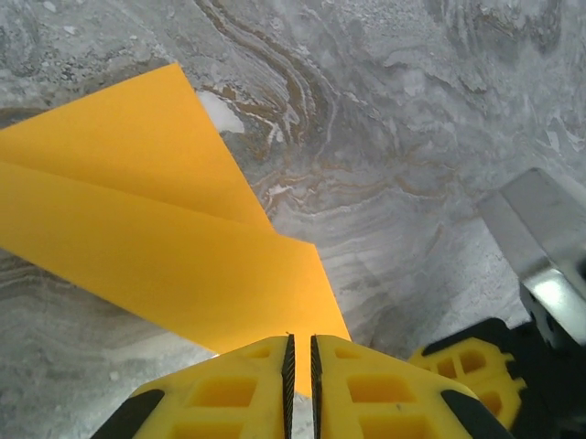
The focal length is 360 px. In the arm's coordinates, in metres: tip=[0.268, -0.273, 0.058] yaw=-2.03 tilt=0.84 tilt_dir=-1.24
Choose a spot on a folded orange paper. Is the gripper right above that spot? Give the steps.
Folded orange paper: at (156, 247)
Where the gripper would land: (235, 332)
Gap right in the image ≈ -0.028 m
Gap up in the image ≈ 0.028 m
Image right, in the arm's axes = (cos(yaw), sin(yaw)) = (cos(-2.03), sin(-2.03)) = (-0.443, -0.896)
Image up, in the arm's axes = (-sin(yaw), cos(yaw)) = (0.896, -0.443)
Move = gap right × image right + gap up × image up = -0.028 × (-0.443, -0.896) + 0.028 × (0.896, -0.443) = (0.037, 0.013) m
Goal = tip + move = (0.268, -0.273) + (0.037, 0.013) = (0.305, -0.260) m
Length of the move = √(0.037² + 0.013²) = 0.039 m
Lined up (within 0.02 m)? 0.039 ≥ 0.02, so no
